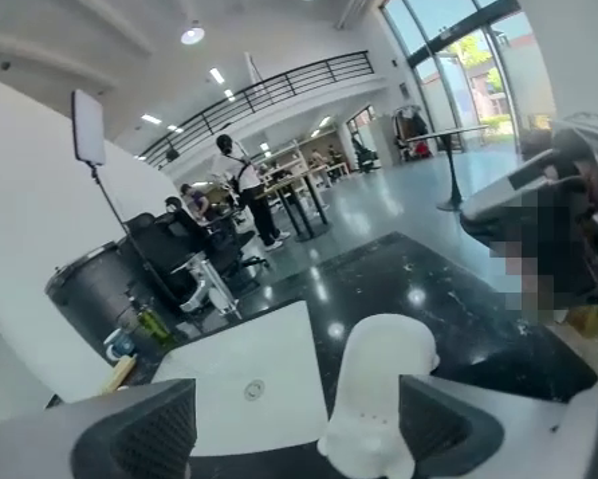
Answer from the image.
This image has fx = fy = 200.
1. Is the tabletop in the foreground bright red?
No, it's black.
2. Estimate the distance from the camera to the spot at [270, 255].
270.9 cm
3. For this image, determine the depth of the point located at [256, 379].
28.3 cm
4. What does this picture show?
A wide-angle view from a gripper over a dark tabletop holding a flat silver panel and a smooth white object, with a large open workspace behind it where people stand and sit near tables, below a railed upper level and beside tall windows.
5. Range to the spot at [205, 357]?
39.1 cm
